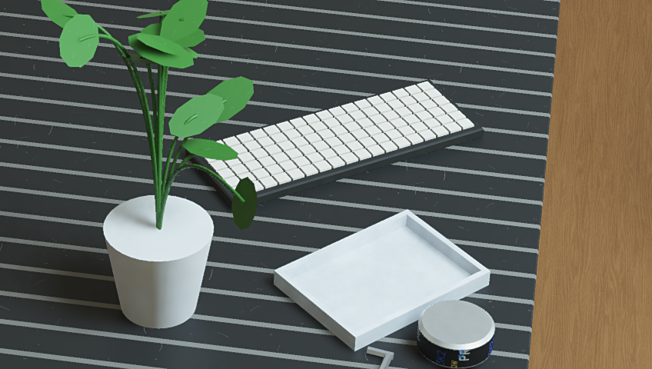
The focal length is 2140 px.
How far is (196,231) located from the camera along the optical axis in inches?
92.76

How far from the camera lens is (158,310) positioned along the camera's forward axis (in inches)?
93.14

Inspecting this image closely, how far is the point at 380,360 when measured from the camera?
2.361m

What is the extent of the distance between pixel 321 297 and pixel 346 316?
43mm

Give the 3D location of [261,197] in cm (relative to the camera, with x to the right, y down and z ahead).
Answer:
(-7.7, 1.5, 257.9)

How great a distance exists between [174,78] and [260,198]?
0.295 m

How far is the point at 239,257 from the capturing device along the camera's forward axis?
8.196 ft

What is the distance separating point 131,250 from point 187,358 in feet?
0.443

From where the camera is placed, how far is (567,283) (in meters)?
3.929

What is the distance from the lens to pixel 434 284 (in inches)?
97.21

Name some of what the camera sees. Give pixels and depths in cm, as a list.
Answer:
- keyboard (341,141): 267.6 cm

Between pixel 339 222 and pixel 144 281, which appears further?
pixel 339 222

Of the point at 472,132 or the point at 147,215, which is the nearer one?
the point at 147,215

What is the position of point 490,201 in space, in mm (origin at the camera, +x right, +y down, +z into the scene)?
(201, 21, 2611)

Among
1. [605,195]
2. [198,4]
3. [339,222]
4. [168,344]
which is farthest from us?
[605,195]

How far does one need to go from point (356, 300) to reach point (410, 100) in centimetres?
40.3

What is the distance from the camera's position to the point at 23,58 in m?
2.823

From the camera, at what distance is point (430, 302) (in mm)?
2420
